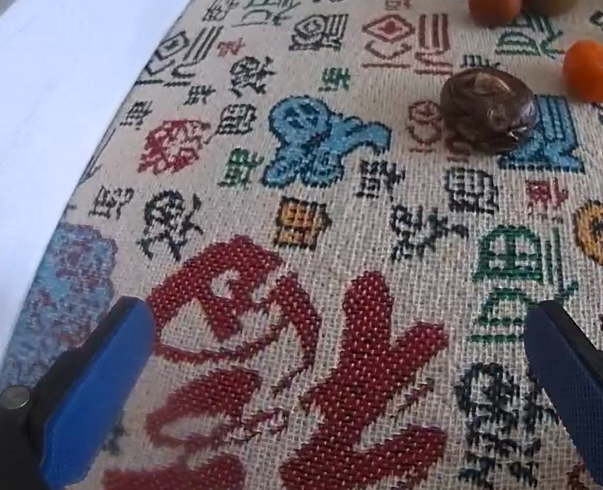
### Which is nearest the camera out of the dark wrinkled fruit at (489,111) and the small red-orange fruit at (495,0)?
The dark wrinkled fruit.

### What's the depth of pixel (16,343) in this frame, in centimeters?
18.2 centimeters.

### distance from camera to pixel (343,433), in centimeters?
13.8 centimeters.

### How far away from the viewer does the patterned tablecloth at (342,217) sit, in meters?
0.180 meters.

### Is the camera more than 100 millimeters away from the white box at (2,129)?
Yes.

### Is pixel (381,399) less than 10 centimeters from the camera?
No.

